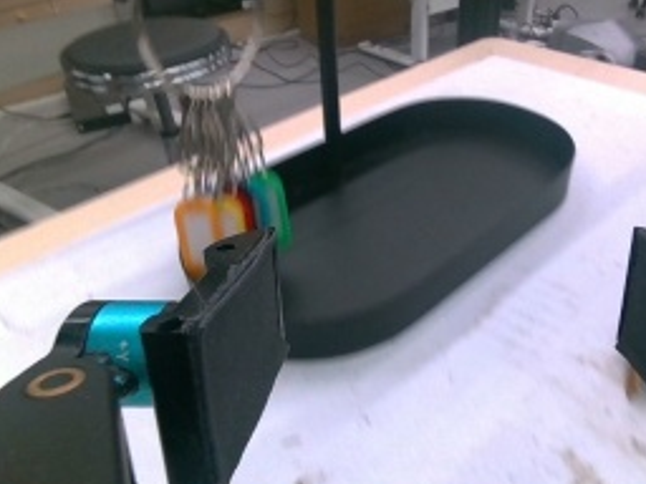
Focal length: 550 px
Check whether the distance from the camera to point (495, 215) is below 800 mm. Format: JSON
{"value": true}

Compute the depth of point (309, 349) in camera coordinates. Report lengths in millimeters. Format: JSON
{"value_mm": 273}

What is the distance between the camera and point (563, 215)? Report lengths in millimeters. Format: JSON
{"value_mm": 357}

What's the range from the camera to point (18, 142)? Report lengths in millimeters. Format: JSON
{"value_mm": 1991}

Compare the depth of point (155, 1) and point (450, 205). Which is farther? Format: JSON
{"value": "point (155, 1)"}

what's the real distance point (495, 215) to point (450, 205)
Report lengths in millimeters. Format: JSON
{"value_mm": 33}

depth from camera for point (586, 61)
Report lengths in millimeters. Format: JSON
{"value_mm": 633}

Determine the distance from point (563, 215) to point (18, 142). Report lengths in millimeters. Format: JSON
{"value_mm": 2028}

